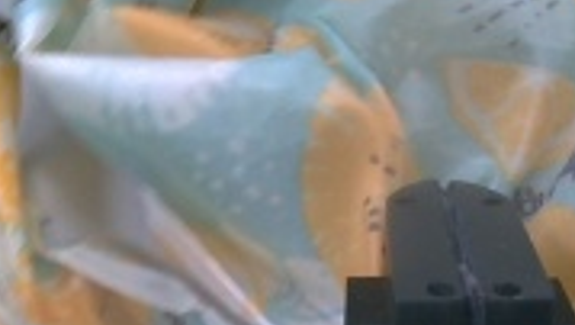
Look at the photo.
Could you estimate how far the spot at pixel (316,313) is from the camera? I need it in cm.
Maybe 13 centimetres.

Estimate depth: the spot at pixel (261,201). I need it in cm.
Somewhere near 12 centimetres.

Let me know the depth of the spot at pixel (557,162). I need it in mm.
Around 123 millimetres.

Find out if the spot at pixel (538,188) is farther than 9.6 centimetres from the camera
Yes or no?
Yes

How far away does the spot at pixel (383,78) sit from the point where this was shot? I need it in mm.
It's about 139 millimetres away.

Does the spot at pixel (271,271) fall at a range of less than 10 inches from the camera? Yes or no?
Yes

